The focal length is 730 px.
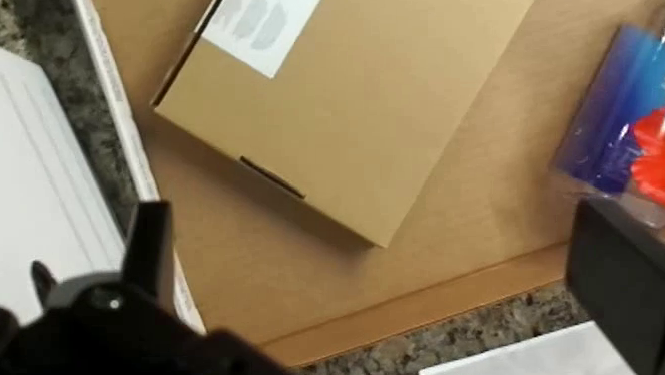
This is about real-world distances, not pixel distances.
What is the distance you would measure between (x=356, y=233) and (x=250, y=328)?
9.2 centimetres

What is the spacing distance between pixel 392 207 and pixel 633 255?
12.14 inches

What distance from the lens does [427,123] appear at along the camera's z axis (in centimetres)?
45.2

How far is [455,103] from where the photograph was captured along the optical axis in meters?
0.453

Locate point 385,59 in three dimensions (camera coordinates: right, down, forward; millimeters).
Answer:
(31, -77, 444)

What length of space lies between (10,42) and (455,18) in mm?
273

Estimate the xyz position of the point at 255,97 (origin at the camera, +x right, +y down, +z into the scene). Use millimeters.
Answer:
(-46, -54, 435)

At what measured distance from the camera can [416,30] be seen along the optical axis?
44.6 centimetres

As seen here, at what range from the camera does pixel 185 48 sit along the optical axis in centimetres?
42.7

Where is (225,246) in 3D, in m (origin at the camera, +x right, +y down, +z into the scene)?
(-0.068, 0.037, 0.464)

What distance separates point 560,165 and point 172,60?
0.251 metres

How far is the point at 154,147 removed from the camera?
0.451 meters

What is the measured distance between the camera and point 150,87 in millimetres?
449

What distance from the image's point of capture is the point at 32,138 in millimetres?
332

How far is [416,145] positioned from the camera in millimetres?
452

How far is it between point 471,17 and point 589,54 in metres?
0.093

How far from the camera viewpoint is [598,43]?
1.617ft

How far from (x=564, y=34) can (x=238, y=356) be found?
44.2cm
